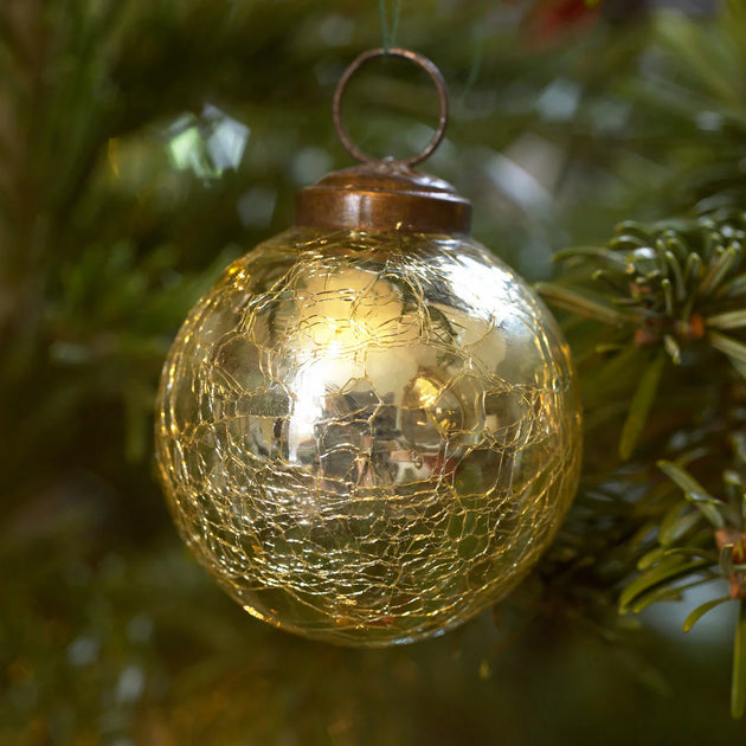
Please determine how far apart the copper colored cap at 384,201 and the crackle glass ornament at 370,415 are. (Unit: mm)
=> ~41mm
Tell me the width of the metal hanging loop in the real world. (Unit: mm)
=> ~21mm
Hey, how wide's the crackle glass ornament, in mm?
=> ~67mm
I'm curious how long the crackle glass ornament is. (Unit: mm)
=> ~96mm
